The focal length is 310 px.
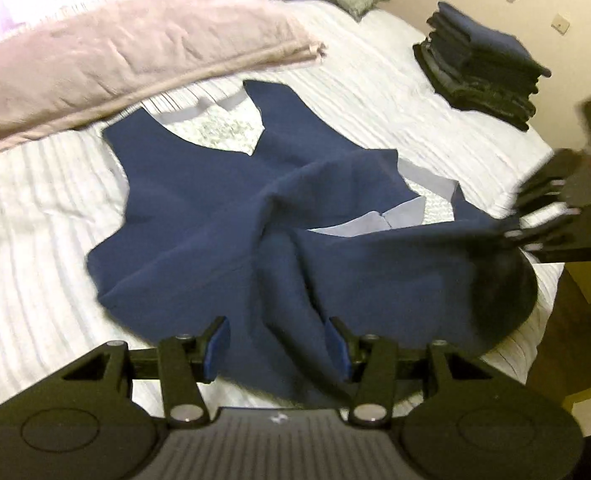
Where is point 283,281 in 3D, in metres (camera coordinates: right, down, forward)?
(-0.010, 0.034, 0.262)

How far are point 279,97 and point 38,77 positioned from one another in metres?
0.36

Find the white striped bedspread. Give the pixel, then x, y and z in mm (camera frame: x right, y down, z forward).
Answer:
(24, 239), at (-282, -4, 242)

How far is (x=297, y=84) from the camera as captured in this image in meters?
0.47

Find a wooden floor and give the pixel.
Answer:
(558, 348)

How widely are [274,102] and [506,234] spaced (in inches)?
13.83

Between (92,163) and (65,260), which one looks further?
(92,163)

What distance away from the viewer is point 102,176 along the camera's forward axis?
0.32 meters

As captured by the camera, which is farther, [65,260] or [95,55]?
[95,55]

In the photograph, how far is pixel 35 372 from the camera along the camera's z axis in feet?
0.61

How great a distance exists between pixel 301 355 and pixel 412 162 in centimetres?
31.7

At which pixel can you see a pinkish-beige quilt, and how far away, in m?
[116, 64], 0.354 m

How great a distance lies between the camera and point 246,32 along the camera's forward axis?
1.501 feet

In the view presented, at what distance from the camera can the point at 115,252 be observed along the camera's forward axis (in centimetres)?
25.8

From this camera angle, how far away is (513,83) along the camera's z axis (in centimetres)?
58.3

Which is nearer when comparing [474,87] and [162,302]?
[162,302]

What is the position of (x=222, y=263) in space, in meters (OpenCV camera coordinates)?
(-0.062, 0.020, 0.265)

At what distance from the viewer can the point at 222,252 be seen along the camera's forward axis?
0.27 metres

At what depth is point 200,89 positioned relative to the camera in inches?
16.68

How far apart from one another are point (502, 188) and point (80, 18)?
30.25 inches
